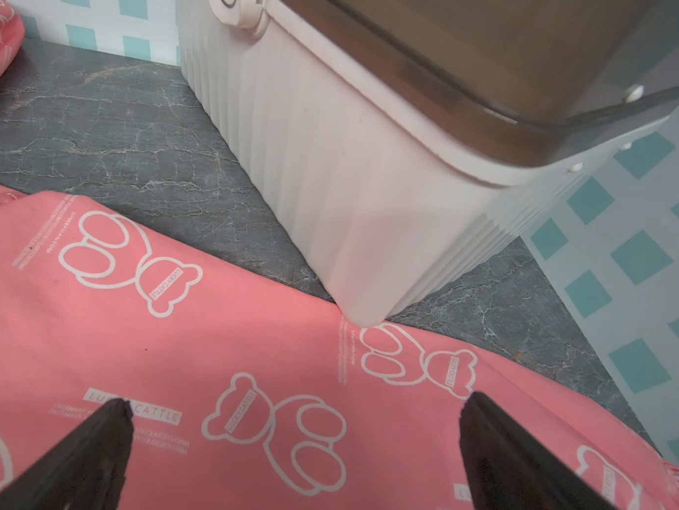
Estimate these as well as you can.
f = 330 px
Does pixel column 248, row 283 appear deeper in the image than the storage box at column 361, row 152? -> Yes
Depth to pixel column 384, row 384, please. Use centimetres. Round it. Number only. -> 20
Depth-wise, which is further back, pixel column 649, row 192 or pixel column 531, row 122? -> pixel column 649, row 192
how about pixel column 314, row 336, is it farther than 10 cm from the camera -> Yes
